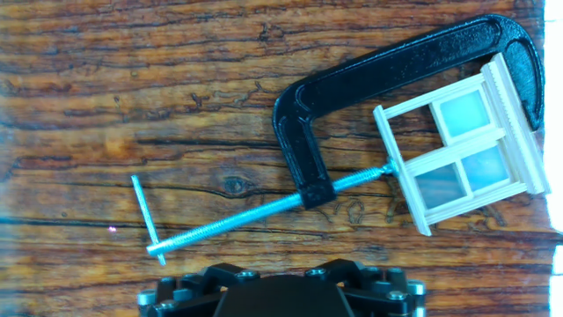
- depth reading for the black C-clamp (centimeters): 43
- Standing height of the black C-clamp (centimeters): 2
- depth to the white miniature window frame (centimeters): 44
